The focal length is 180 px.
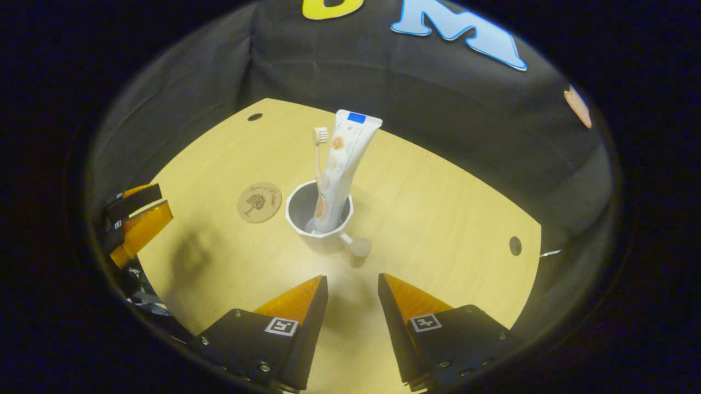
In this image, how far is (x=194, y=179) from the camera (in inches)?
14.29

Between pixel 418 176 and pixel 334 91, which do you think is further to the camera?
pixel 334 91

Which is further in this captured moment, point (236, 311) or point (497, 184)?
point (497, 184)

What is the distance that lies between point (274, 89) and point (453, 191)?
3.227 ft

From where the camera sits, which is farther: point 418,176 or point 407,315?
point 418,176

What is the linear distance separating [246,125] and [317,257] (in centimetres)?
56.9

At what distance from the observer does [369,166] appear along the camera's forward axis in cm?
39.7

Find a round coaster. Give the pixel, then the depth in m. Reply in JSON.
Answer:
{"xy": [260, 202], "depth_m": 0.317}

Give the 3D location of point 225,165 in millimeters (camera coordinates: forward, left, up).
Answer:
(382, 316, 145)

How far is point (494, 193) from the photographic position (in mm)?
342

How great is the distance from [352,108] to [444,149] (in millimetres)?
369

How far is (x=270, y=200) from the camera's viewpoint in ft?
1.049

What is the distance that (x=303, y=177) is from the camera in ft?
1.153

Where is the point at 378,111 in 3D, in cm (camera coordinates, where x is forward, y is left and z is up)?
(51.9, -11.2, 39.9)

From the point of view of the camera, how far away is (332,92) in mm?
555

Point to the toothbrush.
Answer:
(318, 158)

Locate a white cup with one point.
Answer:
(320, 232)

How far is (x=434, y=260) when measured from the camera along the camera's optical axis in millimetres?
276

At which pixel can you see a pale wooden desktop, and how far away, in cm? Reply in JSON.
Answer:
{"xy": [438, 219], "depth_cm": 31.8}

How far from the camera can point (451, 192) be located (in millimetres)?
349

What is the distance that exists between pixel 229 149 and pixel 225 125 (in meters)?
0.262
